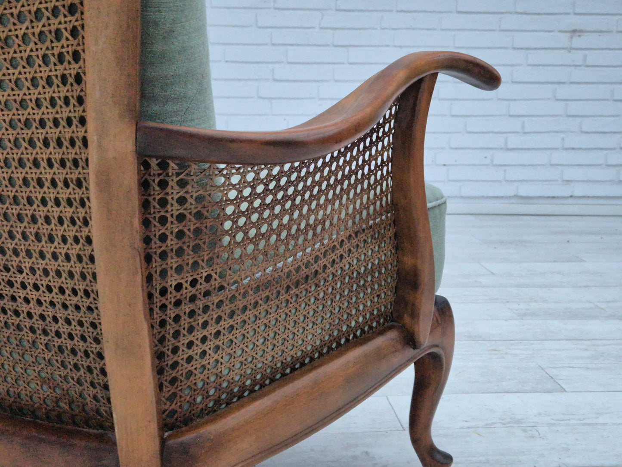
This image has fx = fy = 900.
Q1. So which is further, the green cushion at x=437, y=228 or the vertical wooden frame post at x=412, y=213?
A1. The green cushion.

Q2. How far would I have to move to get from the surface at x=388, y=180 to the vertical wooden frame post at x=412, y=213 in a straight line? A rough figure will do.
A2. 49 mm.

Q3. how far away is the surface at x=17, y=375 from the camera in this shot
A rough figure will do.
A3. 887 mm.

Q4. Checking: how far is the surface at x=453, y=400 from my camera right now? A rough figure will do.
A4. 1646 mm.

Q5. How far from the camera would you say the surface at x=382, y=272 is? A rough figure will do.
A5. 1075 mm.

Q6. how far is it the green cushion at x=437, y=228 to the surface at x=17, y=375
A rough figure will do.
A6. 674 mm.

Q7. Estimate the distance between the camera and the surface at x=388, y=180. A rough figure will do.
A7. 1058 mm.

